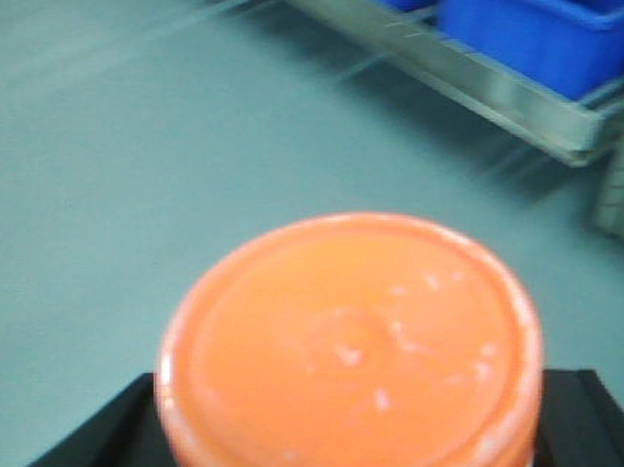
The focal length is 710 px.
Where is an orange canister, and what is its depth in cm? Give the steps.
Pixel: (346, 362)
Endpoints: (157, 402), (540, 402)
Apparent size = 540 - 157 = 383 px
Real size: about 5.0 cm
Distance = focal length * real size / apparent size = 710 * 5.0 / 383 = 9.3 cm
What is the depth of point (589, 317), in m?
1.363
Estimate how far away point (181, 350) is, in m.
0.099
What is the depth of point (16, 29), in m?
2.163
